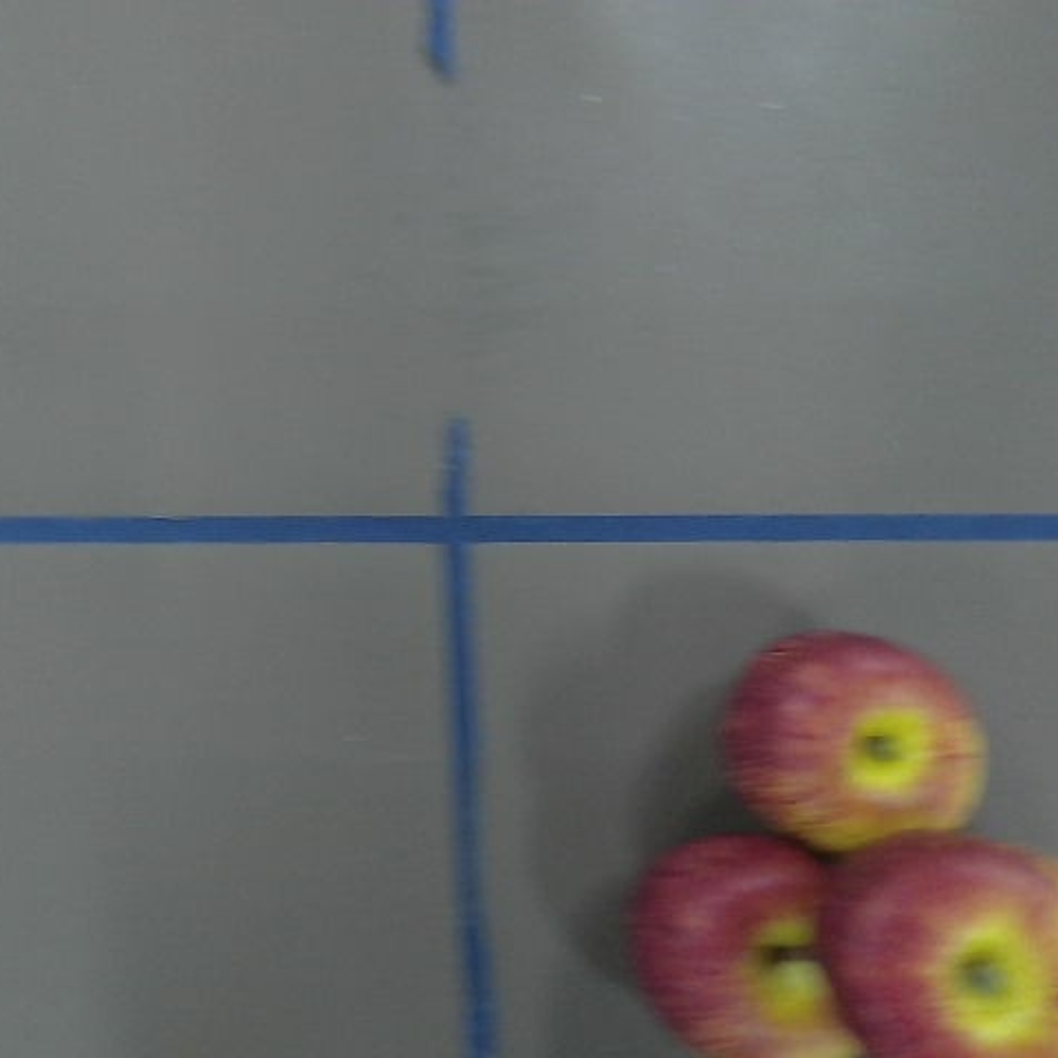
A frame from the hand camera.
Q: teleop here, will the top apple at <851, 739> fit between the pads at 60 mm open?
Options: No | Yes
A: No
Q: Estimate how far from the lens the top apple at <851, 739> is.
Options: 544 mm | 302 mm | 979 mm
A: 302 mm
